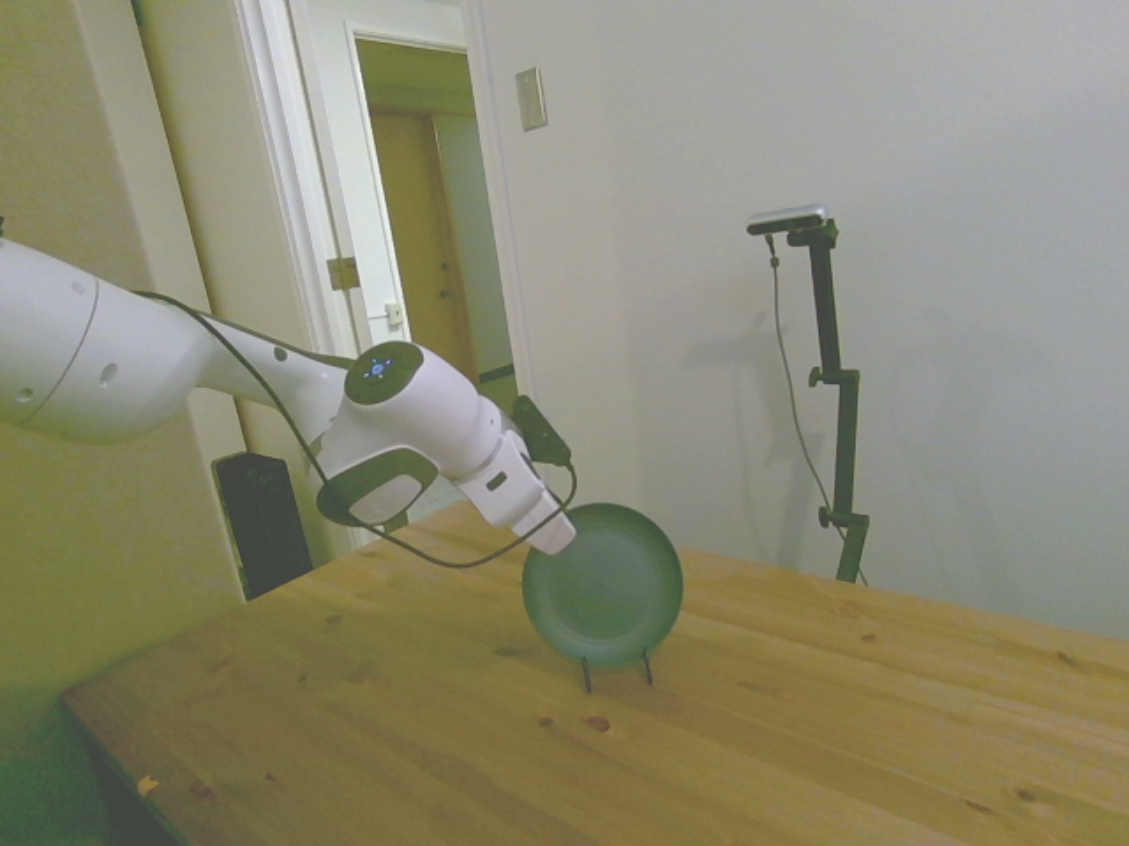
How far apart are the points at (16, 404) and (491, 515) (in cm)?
36.6
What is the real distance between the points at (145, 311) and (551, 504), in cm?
37.0
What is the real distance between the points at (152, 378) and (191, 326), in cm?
6.9
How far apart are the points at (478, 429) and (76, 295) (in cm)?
31.7
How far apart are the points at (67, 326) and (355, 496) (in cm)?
24.7
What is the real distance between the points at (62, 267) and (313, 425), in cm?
24.4
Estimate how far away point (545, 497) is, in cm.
66.3
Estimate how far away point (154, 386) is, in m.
0.46
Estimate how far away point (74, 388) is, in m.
0.42
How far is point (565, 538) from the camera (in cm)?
69.4
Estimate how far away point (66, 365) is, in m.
0.41
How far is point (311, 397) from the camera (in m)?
0.65
